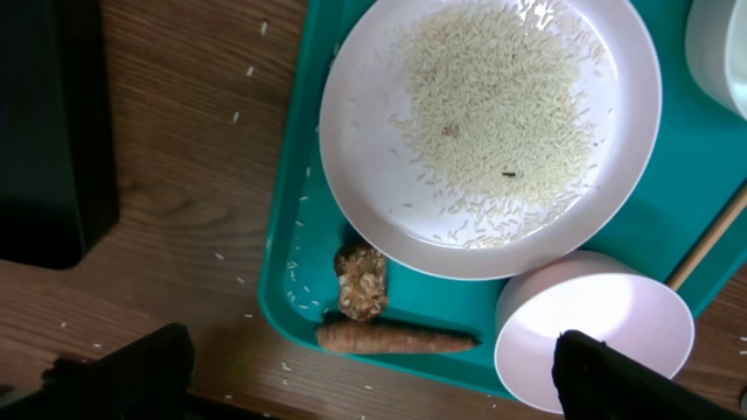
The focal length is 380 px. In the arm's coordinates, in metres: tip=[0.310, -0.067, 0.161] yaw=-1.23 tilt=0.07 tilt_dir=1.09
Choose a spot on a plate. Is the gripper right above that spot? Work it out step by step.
Plate: at (390, 204)
Spot straight below the gripper: (386, 167)
Offset right in the image ≈ 0.004 m
Offset up in the image ≈ -0.026 m
Image right, in the arm's axes = (cos(yaw), sin(yaw)) = (cos(-1.23), sin(-1.23)) = (0.334, -0.942)
Image up, in the arm's axes = (-sin(yaw), cos(yaw)) = (0.942, 0.334)
Move = offset right × image right + offset up × image up = 0.004 × (0.334, -0.942) + (-0.026) × (0.942, 0.334) = (-0.023, -0.012) m
Goal = tip + move = (0.310, -0.067) + (-0.023, -0.012) = (0.287, -0.079) m
Length of the move = √((-0.023)² + (-0.012)²) = 0.026 m
Lined up (within 0.02 m)? 0.026 ≥ 0.02, so no
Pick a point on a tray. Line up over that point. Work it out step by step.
Tray: at (696, 173)
Spot straight below the gripper: (386, 167)
Offset right in the image ≈ 0.194 m
Offset up in the image ≈ 0.000 m
Image right, in the arm's axes = (cos(yaw), sin(yaw)) = (cos(-1.23), sin(-1.23)) = (0.334, -0.942)
Image up, in the arm's axes = (-sin(yaw), cos(yaw)) = (0.942, 0.334)
Move = offset right × image right + offset up × image up = 0.194 × (0.334, -0.942) + 0.000 × (0.942, 0.334) = (0.065, -0.183) m
Goal = tip + move = (0.310, -0.067) + (0.065, -0.183) = (0.375, -0.250) m
Length of the move = √(0.065² + (-0.183)²) = 0.194 m
Lined up to begin with (within 0.02 m)? 0.194 ≥ 0.02, so no
